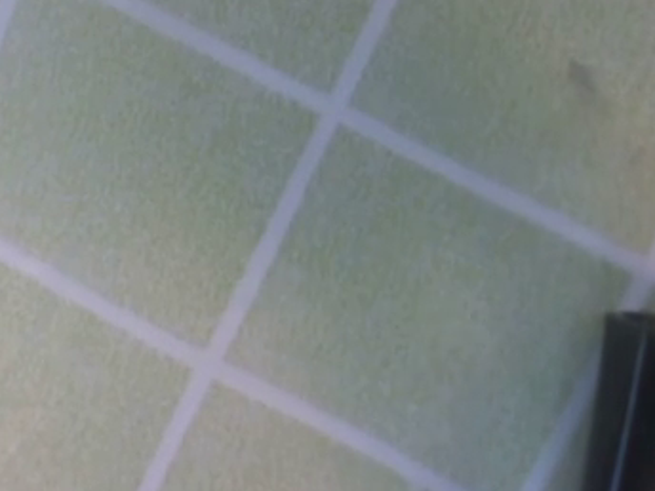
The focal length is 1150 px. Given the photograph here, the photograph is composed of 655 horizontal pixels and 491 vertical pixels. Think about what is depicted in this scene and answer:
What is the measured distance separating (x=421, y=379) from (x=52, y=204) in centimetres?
5.9

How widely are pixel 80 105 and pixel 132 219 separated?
18 millimetres

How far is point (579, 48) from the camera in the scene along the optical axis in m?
0.153

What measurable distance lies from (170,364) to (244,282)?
0.054ft

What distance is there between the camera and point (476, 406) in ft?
0.523

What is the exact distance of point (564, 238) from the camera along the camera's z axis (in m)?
0.155

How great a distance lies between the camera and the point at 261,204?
164mm

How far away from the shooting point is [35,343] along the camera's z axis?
0.173m

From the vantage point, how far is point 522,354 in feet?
0.517

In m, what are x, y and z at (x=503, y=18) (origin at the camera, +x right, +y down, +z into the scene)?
(0.024, -0.031, 0.155)

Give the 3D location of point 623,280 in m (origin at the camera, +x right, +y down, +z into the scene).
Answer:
(0.040, 0.005, 0.154)

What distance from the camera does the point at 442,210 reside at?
159mm

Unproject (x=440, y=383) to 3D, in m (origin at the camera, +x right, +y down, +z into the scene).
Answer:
(0.016, 0.019, 0.160)

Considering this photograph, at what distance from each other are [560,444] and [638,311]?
22mm

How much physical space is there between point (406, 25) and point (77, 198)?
2.12 inches

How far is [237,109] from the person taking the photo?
164 millimetres

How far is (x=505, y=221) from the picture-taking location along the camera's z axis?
157 mm

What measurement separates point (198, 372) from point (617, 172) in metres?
0.066
